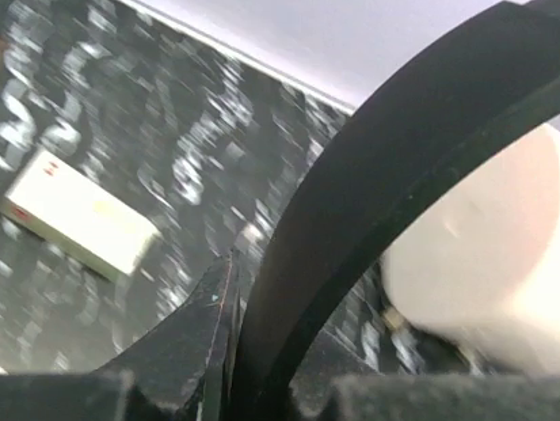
What is the distance between the camera and point (479, 230)? I need it in cm. Number only. Answer: 58.4
Which has more distance from the camera: point (450, 277) or point (95, 228)? Answer: point (450, 277)
I'm trying to figure out if point (406, 44) or point (555, 279) is closer to the camera. Which? Answer: point (555, 279)
Calculate the distance from point (235, 59) to point (450, 277). I need it in cm. Number only. Answer: 34.6
How far is point (197, 128) from where the picture was taken? I need it in cm. Number only. Answer: 62.1
distance camera point (235, 59)
I need it in cm. Number only. Answer: 69.0
